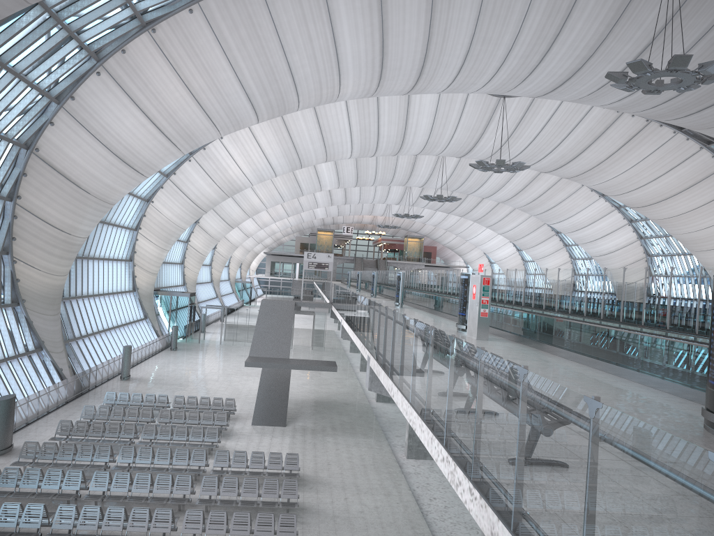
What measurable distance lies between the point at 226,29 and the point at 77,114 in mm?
6843

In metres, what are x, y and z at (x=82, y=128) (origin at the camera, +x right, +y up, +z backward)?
(-11.16, 5.69, -25.16)

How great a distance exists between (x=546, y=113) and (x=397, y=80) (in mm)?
17210

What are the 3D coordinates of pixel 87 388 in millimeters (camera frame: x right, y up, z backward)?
(-13226, -5903, -30346)

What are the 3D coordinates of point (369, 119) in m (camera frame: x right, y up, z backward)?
(0.91, 10.43, -43.54)

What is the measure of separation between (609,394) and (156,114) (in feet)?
74.2

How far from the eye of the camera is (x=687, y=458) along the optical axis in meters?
2.24

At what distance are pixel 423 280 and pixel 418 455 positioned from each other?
1856cm

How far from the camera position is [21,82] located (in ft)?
69.7

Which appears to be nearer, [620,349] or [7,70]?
[620,349]

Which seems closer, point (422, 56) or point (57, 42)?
point (57, 42)

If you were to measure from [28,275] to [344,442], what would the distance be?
15.9m

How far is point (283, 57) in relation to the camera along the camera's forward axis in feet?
85.8

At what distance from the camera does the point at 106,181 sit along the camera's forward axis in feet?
91.8

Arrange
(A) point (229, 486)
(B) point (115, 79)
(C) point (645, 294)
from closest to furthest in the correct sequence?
(C) point (645, 294) < (A) point (229, 486) < (B) point (115, 79)

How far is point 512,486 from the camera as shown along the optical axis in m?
3.99

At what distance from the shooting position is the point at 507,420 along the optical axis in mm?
4175

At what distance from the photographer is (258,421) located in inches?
1027

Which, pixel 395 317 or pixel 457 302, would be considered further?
pixel 457 302

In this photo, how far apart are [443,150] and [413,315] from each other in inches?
1023

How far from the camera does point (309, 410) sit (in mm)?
29211

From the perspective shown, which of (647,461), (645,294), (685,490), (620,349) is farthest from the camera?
(645,294)

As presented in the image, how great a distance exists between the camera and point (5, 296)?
26542 millimetres
